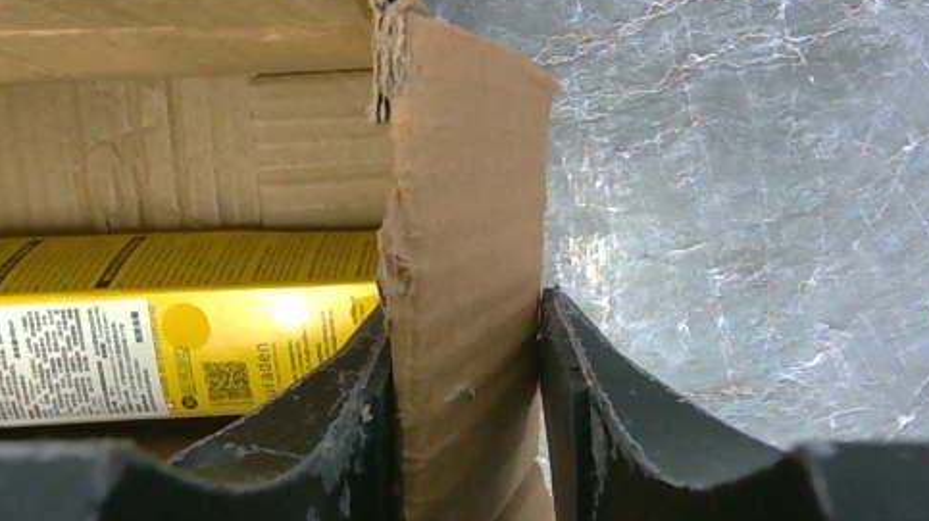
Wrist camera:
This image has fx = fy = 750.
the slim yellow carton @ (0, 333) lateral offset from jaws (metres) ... left 0.123
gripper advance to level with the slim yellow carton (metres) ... 0.020
